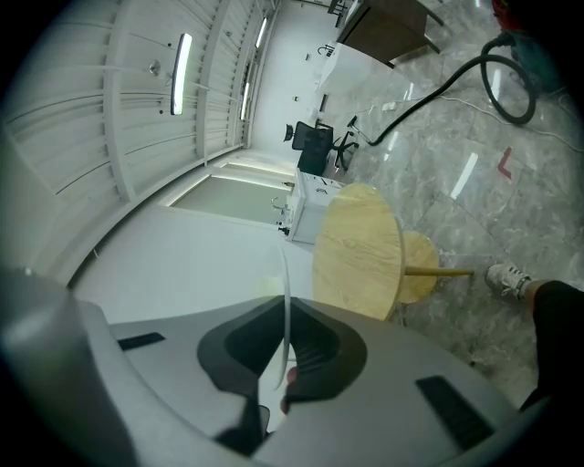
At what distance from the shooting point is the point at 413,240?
560 mm

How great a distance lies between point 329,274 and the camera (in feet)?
1.80

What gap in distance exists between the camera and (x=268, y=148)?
4.64m

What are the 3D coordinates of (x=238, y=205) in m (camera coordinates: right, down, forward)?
(-0.769, -0.359, 1.936)

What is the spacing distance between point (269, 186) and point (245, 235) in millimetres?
1688

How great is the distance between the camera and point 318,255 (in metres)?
0.72

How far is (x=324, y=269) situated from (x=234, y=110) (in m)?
4.59

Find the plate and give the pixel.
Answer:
(285, 293)

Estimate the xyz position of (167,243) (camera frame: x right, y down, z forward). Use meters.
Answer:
(-1.118, 0.117, 1.002)

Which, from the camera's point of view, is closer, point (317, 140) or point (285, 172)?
point (317, 140)

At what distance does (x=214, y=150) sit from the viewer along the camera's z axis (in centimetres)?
303.2

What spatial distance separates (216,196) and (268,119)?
154.33 inches

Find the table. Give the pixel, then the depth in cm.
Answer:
(360, 247), 37.7 cm

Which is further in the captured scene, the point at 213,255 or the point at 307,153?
the point at 307,153

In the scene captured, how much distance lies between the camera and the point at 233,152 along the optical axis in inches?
149.49

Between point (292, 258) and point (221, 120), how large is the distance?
3.93 meters

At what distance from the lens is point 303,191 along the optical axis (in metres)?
1.21

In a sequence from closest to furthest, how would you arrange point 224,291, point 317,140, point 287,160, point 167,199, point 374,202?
point 374,202, point 224,291, point 167,199, point 317,140, point 287,160

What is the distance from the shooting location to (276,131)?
168.91 inches
